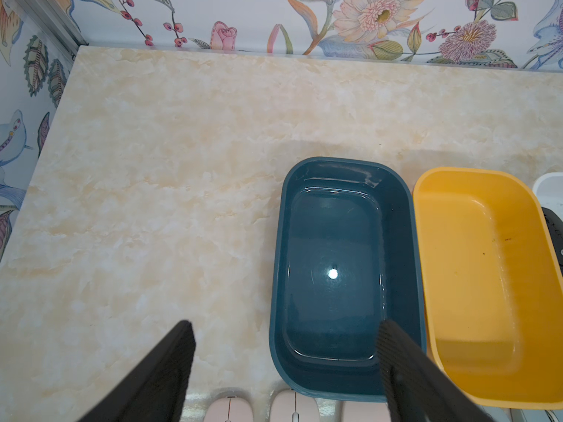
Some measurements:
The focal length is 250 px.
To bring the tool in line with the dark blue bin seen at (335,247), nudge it right.
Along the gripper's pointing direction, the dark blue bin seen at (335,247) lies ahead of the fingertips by 21.7 cm.
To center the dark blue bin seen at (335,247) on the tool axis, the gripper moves 6.6 cm right and 13.0 cm down.
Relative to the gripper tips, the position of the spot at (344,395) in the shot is lower.
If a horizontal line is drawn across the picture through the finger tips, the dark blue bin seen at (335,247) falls above it.
